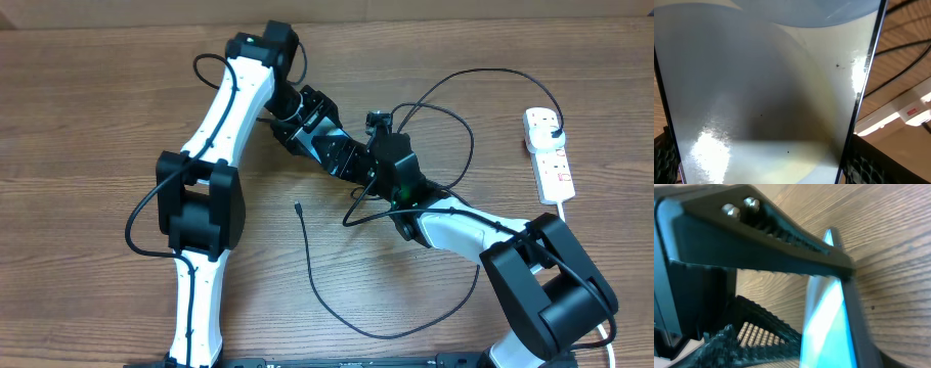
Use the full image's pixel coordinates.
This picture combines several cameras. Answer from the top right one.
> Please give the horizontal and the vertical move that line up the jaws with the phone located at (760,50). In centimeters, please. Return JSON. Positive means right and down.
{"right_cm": 0.0, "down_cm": -4.8}
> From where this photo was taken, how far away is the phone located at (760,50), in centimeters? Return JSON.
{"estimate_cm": 6.9}
